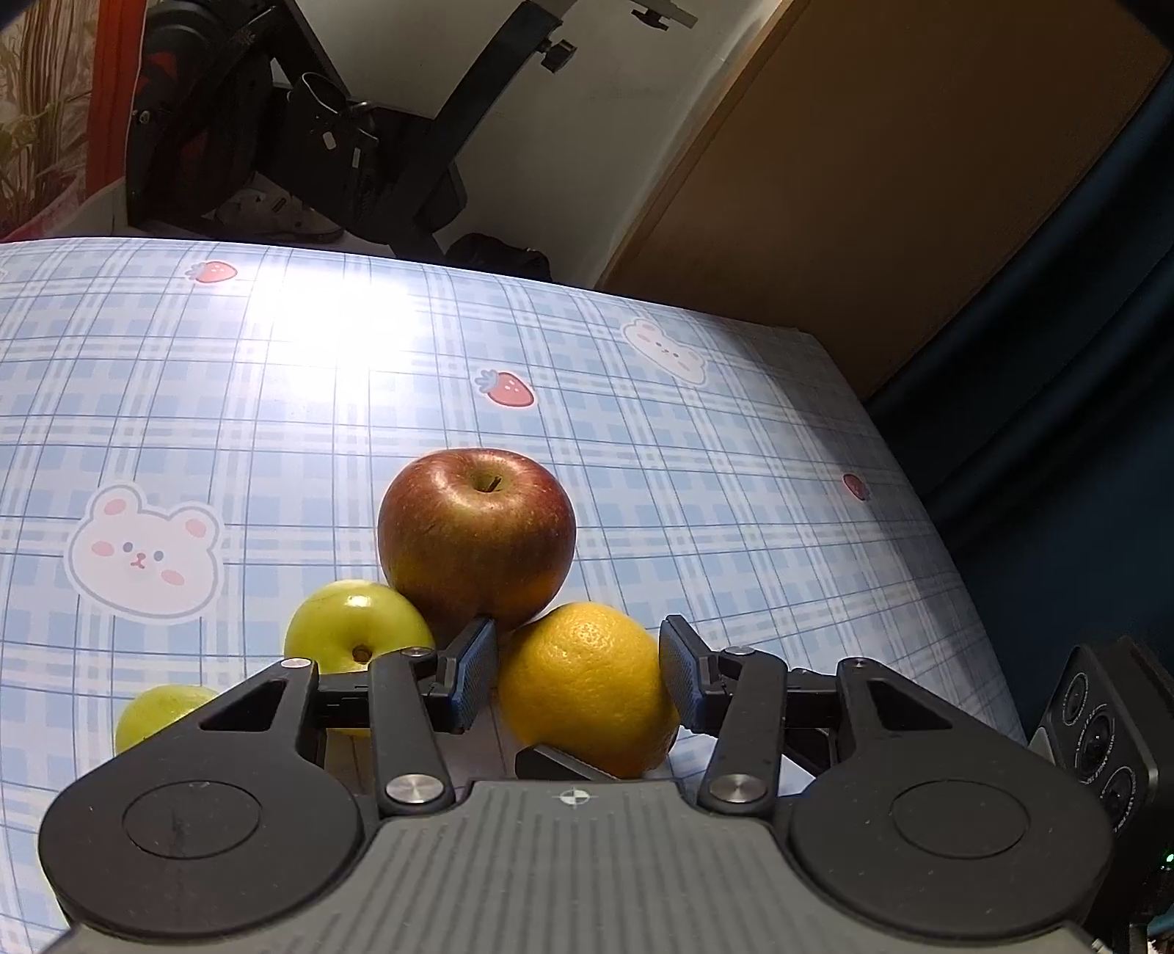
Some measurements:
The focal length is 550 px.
1. Is the breadth of the red apple smaller than 10 cm?
Yes.
2. Give the 3D distance separating the lemon at pixel (580, 687) and the red apple at pixel (475, 534). (Unit: cm)
Approx. 5.3 cm.
